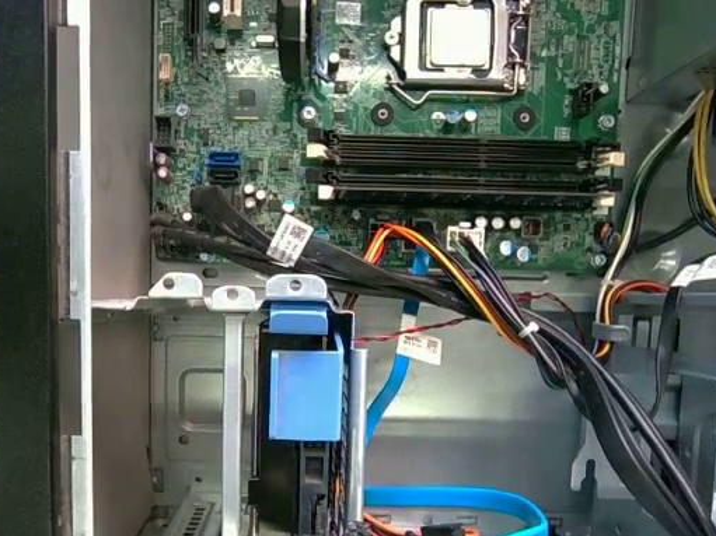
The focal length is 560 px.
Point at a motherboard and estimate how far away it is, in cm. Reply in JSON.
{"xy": [352, 115], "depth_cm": 28.9}
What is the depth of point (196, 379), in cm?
31.7
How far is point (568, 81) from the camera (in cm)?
28.8
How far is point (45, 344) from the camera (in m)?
0.143
